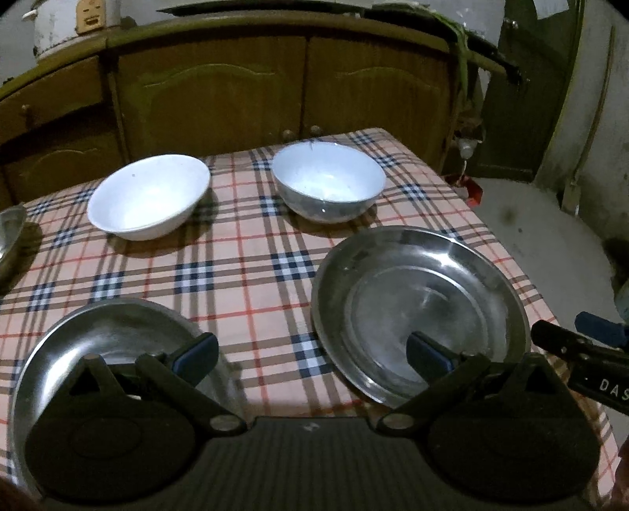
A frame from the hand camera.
- the table at 244,276 vs the spot at pixel 271,35 nearer camera: the table at 244,276
- the spot at pixel 383,432 vs the spot at pixel 394,201 nearer camera: the spot at pixel 383,432
- the spot at pixel 522,200 vs the spot at pixel 360,61 nearer camera: the spot at pixel 360,61
- depth of the spot at pixel 441,257: 30 centimeters
- the spot at pixel 394,201 / the table at 244,276 distance: 23 centimeters
